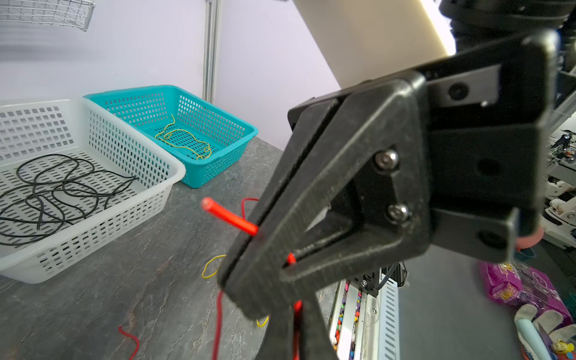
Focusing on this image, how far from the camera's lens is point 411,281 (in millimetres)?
492

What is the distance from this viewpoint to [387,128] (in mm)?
61

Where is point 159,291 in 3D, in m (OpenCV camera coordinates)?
(-0.212, 0.171, 0.323)

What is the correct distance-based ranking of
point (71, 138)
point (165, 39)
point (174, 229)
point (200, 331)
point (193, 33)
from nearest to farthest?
point (200, 331) → point (174, 229) → point (71, 138) → point (165, 39) → point (193, 33)

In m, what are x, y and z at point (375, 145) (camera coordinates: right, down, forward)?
(0.025, -0.009, 0.061)

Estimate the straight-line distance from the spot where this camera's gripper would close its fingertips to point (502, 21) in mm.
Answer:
158

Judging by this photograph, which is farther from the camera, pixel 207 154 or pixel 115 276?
pixel 207 154

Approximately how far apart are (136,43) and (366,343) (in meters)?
0.871

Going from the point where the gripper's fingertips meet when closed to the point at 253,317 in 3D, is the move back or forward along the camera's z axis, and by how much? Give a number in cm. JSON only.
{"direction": "back", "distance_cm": 3.5}

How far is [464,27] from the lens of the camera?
0.361ft

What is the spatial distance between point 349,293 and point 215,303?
262 mm

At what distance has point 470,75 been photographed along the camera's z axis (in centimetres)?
6.1

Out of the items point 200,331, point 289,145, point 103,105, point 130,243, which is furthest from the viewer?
point 103,105

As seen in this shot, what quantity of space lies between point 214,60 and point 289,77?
1.038 feet

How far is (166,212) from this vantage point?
43.3cm

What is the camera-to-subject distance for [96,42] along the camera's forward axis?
0.493 metres

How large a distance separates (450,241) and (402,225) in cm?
2.3

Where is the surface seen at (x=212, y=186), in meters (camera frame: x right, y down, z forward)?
(-0.206, 0.023, 0.528)

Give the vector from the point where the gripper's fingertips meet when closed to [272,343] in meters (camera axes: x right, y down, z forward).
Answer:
(-0.005, -0.004, -0.033)

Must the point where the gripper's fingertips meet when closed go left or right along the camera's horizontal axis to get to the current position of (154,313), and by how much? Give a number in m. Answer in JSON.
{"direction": "left", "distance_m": 0.203}

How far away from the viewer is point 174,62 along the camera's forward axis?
69.2 cm

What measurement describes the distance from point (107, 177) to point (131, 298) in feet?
0.877

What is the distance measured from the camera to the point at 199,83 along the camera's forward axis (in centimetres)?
82.7

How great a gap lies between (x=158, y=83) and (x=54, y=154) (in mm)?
350

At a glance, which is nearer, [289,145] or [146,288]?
[289,145]

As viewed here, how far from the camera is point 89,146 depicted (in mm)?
476

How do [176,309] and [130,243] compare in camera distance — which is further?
[130,243]
